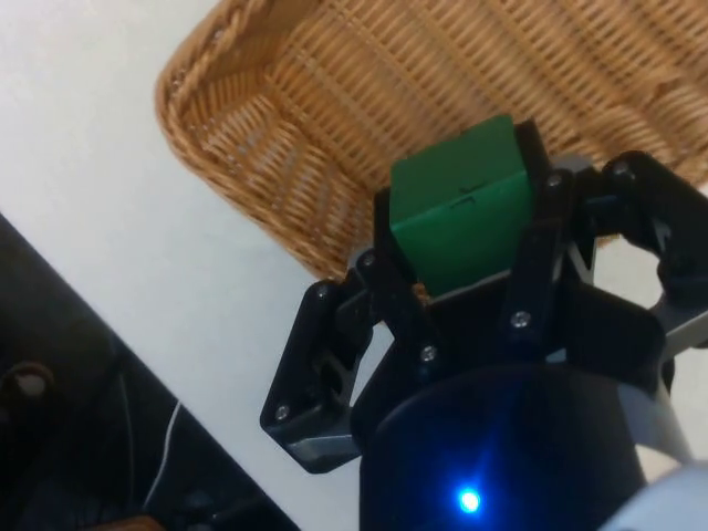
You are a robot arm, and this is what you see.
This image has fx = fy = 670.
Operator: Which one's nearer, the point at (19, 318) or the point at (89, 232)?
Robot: The point at (89, 232).
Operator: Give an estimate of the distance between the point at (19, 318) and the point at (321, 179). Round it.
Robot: 156 centimetres.
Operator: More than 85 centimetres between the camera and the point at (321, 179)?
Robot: No.
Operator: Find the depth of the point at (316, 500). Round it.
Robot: 56 centimetres.
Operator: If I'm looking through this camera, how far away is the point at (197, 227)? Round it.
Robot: 42 centimetres.
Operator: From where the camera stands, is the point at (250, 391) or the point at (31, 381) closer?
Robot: The point at (250, 391).
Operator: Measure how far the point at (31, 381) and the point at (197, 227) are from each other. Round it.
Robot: 156 centimetres.
